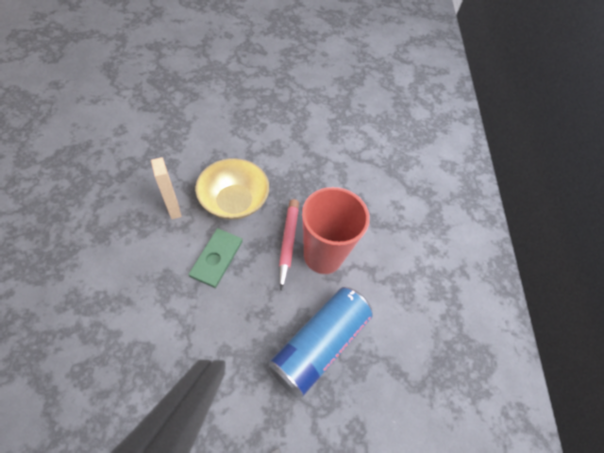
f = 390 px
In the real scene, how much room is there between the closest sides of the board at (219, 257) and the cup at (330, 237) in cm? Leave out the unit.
8.7
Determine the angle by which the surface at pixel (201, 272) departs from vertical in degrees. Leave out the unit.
90
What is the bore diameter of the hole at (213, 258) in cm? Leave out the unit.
2.0
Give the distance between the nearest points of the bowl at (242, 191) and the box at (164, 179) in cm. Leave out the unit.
2.8
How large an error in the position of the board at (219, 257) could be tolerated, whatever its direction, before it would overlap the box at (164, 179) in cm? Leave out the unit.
5.8
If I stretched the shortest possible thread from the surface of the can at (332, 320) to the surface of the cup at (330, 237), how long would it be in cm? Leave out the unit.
3.0
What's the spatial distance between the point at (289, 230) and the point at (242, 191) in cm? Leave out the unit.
10.2
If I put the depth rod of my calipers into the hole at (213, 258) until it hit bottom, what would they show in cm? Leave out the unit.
0.7
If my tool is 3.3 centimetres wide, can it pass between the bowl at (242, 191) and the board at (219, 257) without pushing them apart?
Nope
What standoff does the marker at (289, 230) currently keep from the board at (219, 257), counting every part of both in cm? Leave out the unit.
5.6
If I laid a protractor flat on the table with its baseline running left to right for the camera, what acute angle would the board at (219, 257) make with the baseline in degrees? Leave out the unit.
67
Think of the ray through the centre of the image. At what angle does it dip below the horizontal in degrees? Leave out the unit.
59
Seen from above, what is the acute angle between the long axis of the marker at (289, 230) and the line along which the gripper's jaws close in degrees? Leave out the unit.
85
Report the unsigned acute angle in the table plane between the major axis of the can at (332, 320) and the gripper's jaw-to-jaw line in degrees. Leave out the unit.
48
